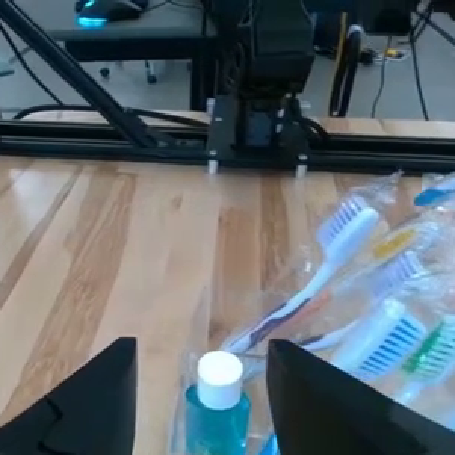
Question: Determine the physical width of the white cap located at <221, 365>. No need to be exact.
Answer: 2 centimetres.

